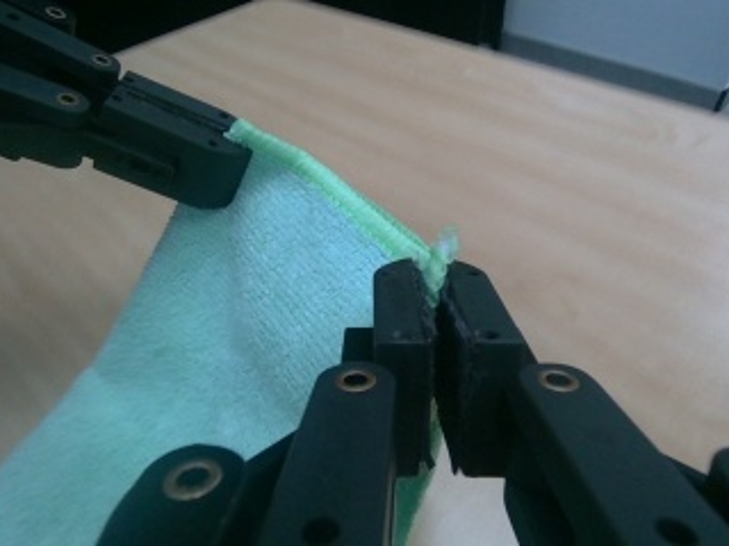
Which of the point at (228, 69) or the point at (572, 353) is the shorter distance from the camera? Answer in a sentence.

Out of the point at (228, 69) and the point at (572, 353), closest to the camera is the point at (572, 353).

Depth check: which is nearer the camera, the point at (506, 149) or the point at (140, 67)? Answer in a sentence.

Of the point at (506, 149) and the point at (140, 67), the lower depth value goes to the point at (506, 149).

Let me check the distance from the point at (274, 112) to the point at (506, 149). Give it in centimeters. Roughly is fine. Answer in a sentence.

In the real scene, the point at (274, 112) and the point at (506, 149) are separated by 17 cm, point to point.

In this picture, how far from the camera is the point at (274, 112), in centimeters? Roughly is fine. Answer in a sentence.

The distance from the camera to the point at (274, 112) is 37 cm.

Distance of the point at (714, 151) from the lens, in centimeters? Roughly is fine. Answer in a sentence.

The distance from the camera to the point at (714, 151) is 29 cm.

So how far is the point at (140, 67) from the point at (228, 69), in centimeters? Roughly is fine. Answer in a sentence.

As the crow flies, the point at (140, 67) to the point at (228, 69) is 9 cm.

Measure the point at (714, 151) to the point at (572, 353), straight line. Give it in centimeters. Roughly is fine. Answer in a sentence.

As the crow flies, the point at (714, 151) to the point at (572, 353) is 19 cm.

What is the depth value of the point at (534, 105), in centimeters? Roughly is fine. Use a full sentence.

The distance from the camera to the point at (534, 105) comes out to 35 cm.

